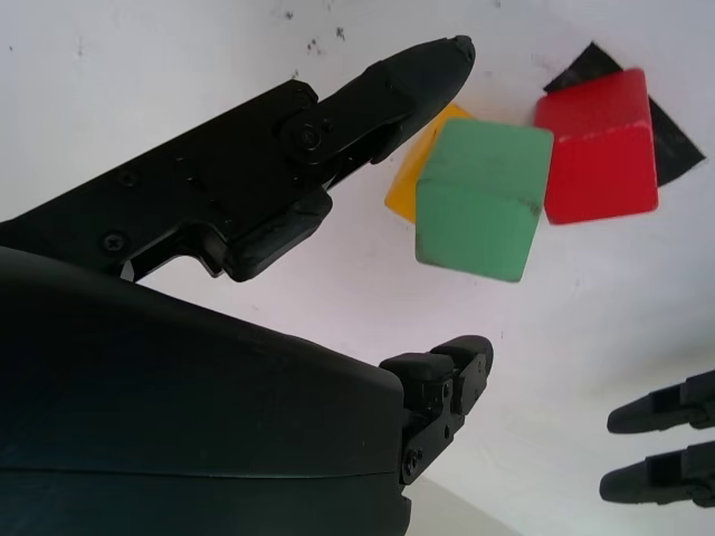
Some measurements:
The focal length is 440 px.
Operator: Tell me how far into the scene the yellow block near column 403, row 185 sits, measured from the camera. In mm, please.
Robot: about 242 mm
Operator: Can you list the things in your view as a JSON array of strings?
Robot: ["green block", "red block", "yellow-orange object", "flat black piece", "black gripper", "black gripper fingers at the right edge", "white surface"]
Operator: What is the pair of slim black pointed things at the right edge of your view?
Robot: Gripper fingers
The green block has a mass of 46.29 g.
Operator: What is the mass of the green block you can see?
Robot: 46.29 g
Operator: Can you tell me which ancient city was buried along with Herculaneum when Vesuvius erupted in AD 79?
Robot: Pompeii was buried along with Herculaneum when Vesuvius erupted in AD 79.
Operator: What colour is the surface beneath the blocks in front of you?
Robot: White
